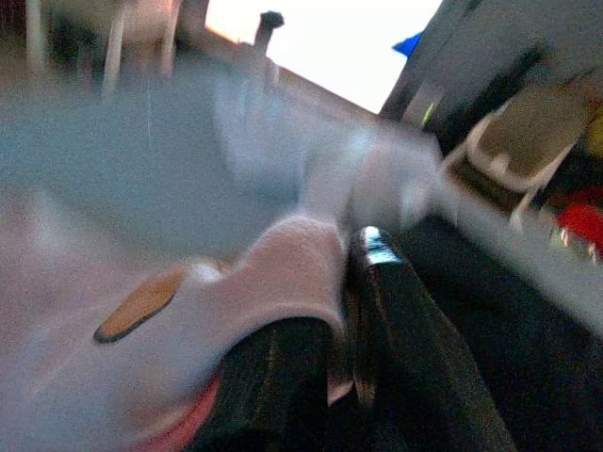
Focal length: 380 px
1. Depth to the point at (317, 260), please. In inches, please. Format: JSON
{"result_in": 2.9}
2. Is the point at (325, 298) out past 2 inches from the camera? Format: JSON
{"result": true}
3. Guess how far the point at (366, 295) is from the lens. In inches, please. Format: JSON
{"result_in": 2.7}
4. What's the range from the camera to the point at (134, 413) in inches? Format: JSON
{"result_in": 2.7}
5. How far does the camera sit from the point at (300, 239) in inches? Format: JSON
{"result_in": 3.1}
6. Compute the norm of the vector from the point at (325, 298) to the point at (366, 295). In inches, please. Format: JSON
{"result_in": 0.3}
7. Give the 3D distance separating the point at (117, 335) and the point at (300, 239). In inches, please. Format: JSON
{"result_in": 1.8}
